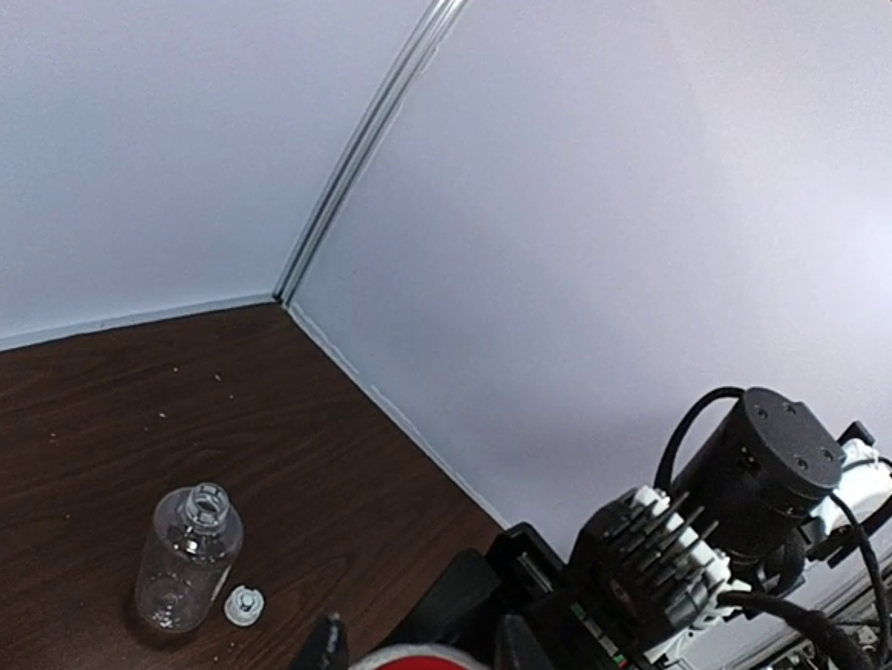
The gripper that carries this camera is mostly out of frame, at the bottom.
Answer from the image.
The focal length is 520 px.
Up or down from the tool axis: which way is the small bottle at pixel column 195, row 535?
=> down
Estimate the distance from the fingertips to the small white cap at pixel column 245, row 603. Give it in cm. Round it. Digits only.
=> 39
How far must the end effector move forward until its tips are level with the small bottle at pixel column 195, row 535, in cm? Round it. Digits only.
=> 18
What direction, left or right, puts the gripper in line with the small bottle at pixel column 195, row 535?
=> left
